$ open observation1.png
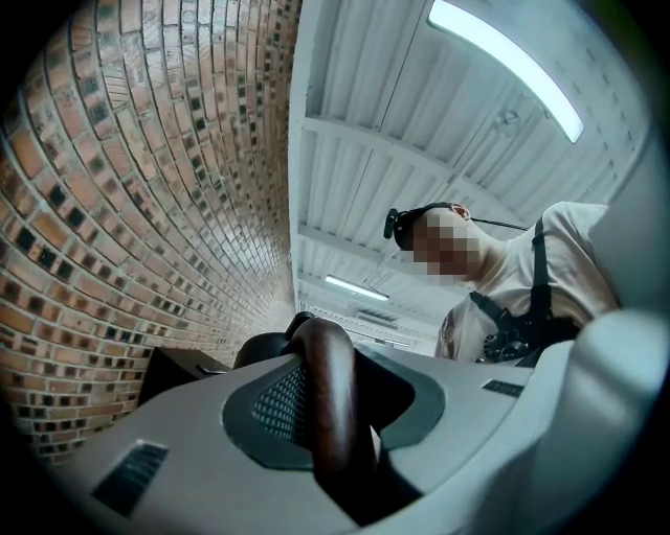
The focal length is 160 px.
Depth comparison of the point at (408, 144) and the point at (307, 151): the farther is the point at (307, 151).
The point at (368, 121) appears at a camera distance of 109.1 centimetres.
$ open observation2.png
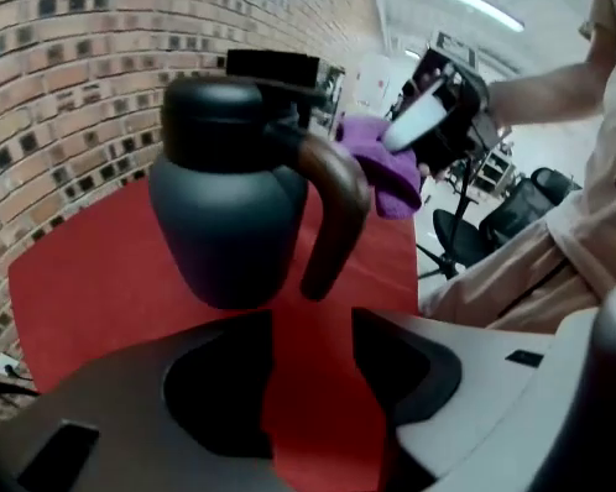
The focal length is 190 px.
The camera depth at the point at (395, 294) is 27.4 centimetres.
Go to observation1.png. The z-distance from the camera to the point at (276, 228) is 147.8 centimetres.
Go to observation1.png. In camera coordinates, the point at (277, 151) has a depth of 92.5 centimetres.
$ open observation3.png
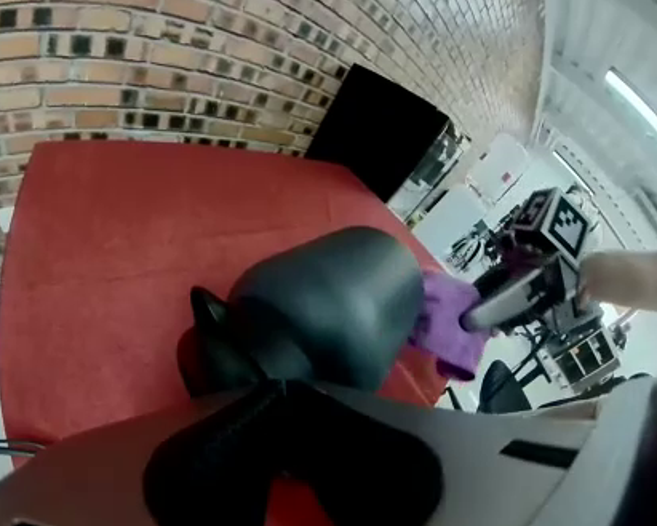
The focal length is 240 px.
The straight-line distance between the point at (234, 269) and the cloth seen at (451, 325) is 25.4 centimetres.
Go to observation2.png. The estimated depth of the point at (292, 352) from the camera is 19.9 centimetres.
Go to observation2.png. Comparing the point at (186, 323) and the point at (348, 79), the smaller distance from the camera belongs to the point at (186, 323).
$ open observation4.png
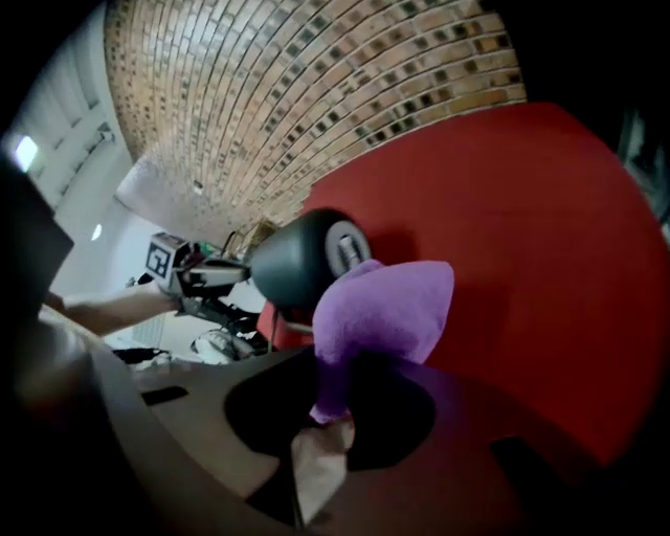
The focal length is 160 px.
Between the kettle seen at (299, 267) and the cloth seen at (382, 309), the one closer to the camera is the cloth.
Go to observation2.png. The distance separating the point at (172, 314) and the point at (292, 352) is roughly 14.2 centimetres.
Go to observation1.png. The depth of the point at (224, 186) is 63.6 centimetres.
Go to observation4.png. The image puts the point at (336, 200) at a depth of 41.8 centimetres.
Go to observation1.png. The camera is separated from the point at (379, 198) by 169.7 centimetres.
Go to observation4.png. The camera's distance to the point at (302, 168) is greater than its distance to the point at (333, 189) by 37.4 centimetres.
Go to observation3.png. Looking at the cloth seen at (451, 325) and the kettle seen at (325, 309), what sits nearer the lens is the kettle.
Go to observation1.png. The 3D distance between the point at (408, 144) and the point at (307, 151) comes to 100.3 centimetres.
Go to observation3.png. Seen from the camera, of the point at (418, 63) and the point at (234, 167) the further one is the point at (418, 63).
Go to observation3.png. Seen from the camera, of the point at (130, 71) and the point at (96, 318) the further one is the point at (130, 71).
